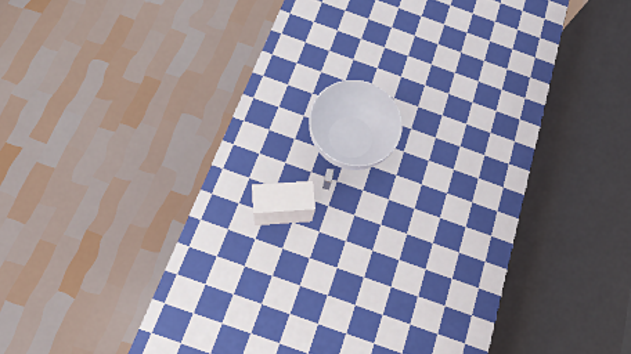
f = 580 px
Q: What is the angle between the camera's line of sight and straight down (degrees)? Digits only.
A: 19
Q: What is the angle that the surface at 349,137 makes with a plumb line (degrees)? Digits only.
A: 90
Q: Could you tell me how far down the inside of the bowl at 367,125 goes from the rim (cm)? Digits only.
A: 8
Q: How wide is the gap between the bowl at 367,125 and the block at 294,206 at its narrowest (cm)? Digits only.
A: 6
